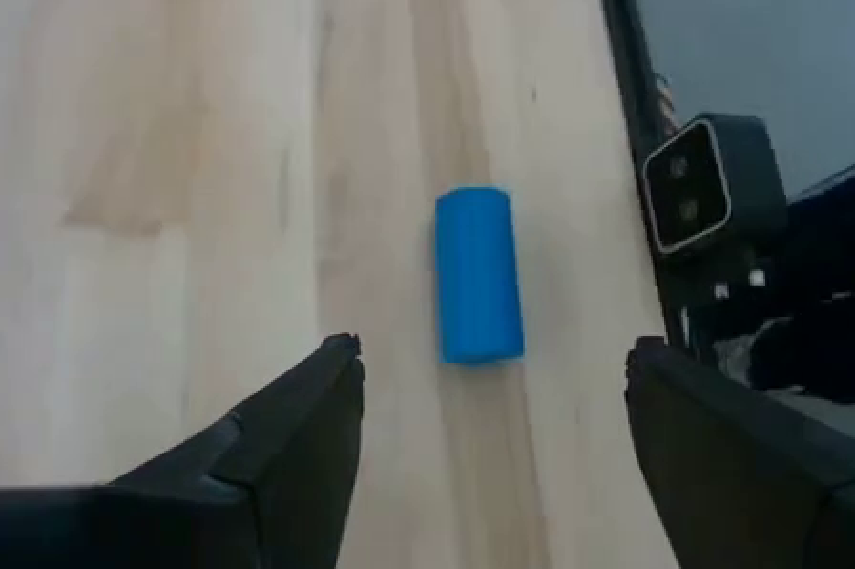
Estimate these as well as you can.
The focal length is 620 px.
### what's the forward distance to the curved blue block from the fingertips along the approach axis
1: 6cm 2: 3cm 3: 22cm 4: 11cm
4: 11cm

